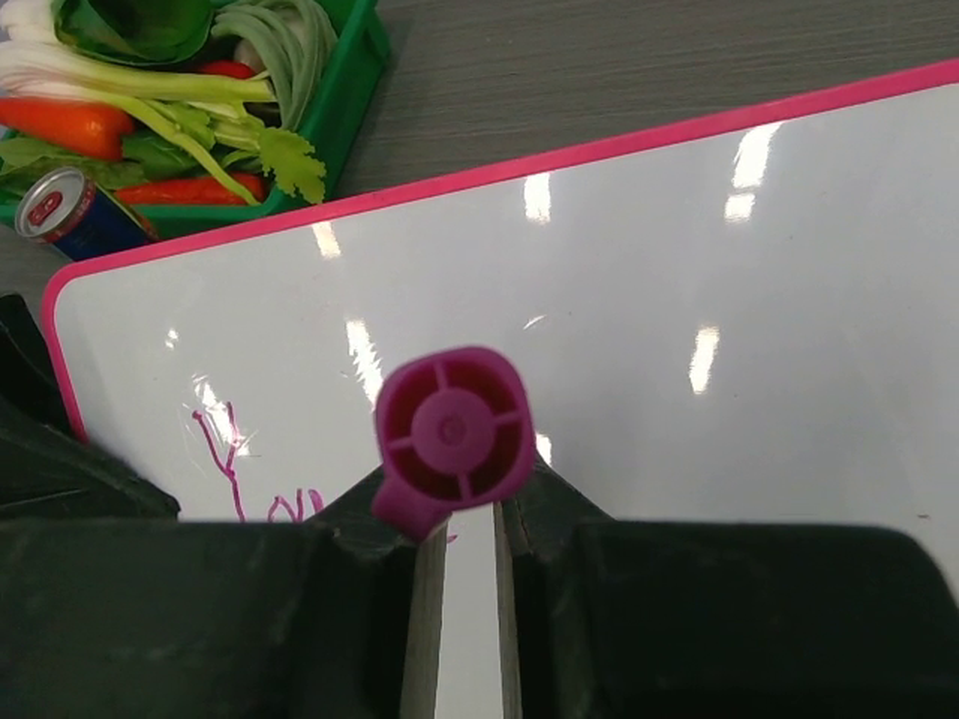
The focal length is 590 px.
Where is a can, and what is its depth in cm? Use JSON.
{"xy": [65, 213], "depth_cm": 33.6}
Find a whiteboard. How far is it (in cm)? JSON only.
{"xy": [717, 295], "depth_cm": 17.3}
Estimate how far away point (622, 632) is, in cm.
3.2
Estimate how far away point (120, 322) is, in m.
0.234
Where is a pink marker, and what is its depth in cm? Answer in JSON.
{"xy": [454, 420], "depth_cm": 6.2}
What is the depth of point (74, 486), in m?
0.233
